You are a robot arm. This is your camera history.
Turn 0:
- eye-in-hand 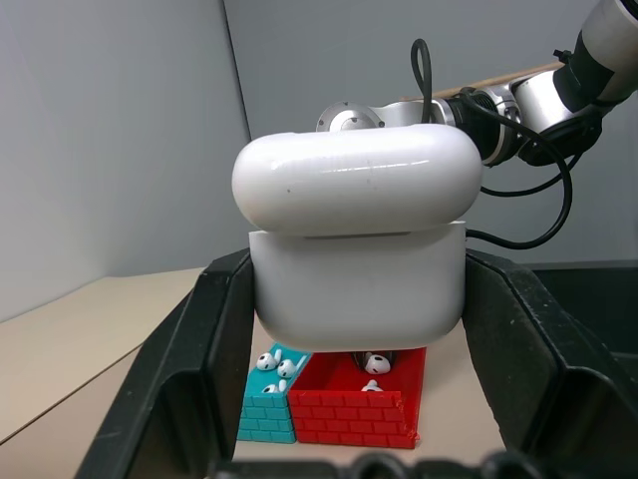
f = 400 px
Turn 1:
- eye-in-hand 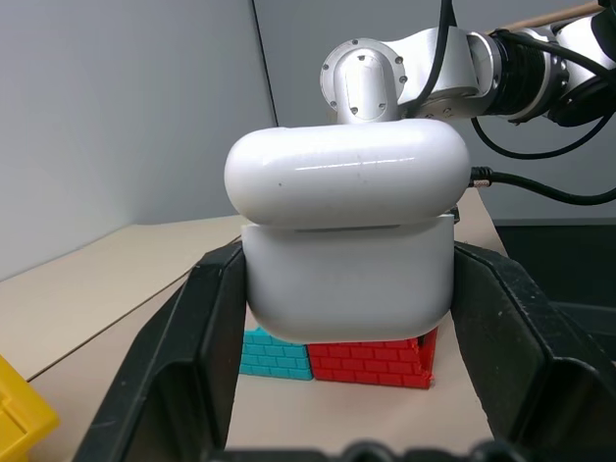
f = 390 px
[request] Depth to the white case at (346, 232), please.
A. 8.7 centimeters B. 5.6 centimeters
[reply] A
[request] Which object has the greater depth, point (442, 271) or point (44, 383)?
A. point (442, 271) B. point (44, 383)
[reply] B
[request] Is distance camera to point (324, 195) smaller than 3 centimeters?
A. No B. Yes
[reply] A
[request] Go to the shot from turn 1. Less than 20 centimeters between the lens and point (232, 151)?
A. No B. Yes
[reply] B
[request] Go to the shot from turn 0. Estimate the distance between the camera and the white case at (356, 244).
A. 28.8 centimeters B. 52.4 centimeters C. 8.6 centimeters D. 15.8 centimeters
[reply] C
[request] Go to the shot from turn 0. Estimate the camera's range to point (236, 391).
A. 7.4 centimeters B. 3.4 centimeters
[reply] A
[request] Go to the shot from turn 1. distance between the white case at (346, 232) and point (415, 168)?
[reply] 2.1 centimeters
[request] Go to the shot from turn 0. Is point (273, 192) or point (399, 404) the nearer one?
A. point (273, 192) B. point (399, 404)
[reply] A
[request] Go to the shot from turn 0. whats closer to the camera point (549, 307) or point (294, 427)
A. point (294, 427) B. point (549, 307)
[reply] B
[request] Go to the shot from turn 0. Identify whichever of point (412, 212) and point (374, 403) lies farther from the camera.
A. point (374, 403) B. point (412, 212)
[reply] A
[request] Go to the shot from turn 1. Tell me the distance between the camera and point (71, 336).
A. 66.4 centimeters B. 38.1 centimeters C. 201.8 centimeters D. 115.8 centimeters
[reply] B
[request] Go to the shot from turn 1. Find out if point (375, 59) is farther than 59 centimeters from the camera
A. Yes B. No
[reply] B
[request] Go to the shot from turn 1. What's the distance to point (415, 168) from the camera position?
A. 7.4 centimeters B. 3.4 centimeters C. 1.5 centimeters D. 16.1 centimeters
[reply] A
